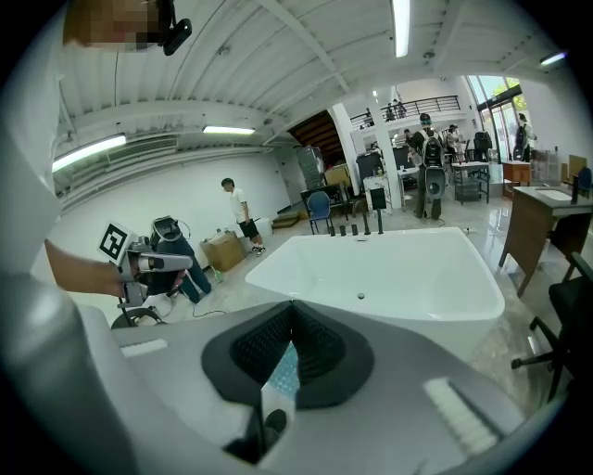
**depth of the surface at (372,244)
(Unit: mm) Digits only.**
987

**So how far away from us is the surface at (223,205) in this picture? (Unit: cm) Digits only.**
341.2

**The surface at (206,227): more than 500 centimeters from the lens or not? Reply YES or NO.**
NO

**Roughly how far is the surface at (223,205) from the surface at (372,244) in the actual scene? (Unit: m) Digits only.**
3.521

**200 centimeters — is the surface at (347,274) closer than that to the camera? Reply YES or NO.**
YES

